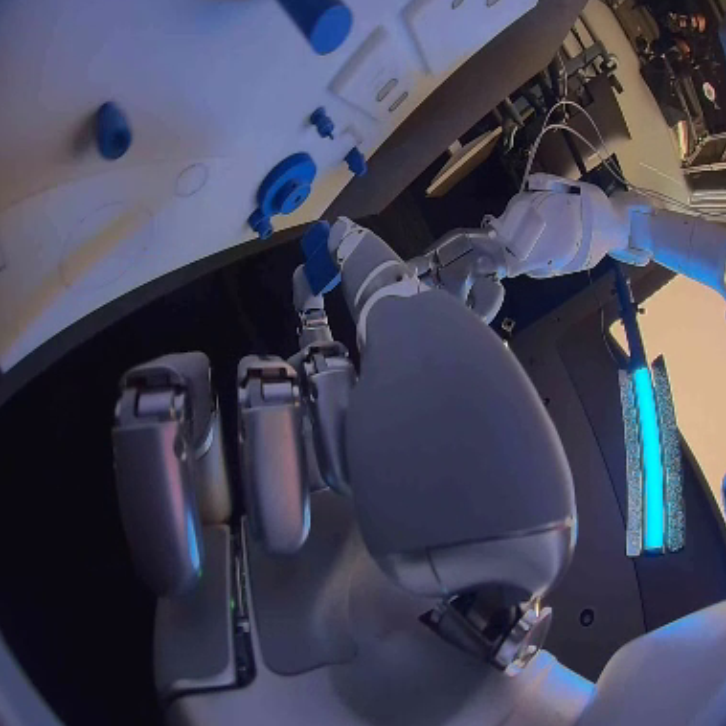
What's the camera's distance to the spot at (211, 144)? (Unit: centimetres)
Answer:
11.2 centimetres
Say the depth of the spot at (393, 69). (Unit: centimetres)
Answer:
14.8 centimetres
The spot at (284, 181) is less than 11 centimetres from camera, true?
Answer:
No
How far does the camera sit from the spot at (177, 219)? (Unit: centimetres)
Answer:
13.9 centimetres
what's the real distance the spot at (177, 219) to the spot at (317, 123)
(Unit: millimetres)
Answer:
117 millimetres
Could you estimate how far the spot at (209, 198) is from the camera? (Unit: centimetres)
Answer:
15.1 centimetres
